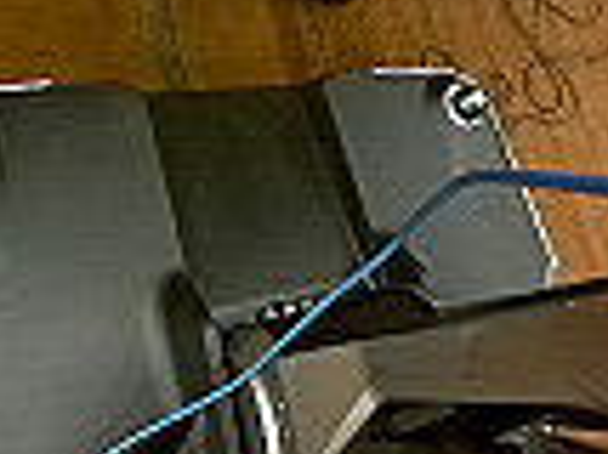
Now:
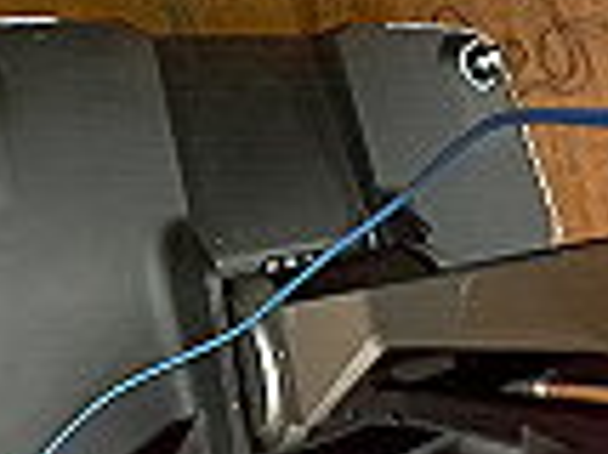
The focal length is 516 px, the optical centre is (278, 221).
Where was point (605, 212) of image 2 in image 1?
[602, 238]
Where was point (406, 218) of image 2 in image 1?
[401, 260]
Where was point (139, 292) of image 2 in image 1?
[137, 347]
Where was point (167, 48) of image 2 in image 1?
[161, 105]
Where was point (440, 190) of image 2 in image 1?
[433, 229]
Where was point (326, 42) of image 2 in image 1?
[315, 91]
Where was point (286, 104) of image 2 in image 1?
[278, 153]
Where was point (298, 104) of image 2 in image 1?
[289, 152]
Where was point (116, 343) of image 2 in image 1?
[115, 400]
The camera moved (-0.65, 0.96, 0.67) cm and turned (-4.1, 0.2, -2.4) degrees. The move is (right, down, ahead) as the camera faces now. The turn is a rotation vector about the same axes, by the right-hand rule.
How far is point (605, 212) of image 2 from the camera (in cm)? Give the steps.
Match in image 1: (602, 238)
Lens distortion: small
Without the rotation = (602, 238) rotated by (4.1, -0.2, 2.4) degrees = (599, 215)
Parallax in x = 599 - 605 = -6 px, too small to triangulate
Estimated depth ≈ 109.0 cm
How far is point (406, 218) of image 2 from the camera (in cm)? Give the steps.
Match in image 1: (401, 260)
Lens distortion: small
Without the rotation = (401, 260) rotated by (4.1, -0.2, 2.4) degrees = (398, 228)
Parallax in y = 228 - 218 = 10 px
Pixels from centre = 228 - 221 = 7 px
Depth = (focal length * move down - pixels from centre * move ahead) / parallax = (516 * 0.96 - 7 * 0.67) / 10 = (495.36 - 4.69) / 10 = 490.67 / 10 = 49.1 cm
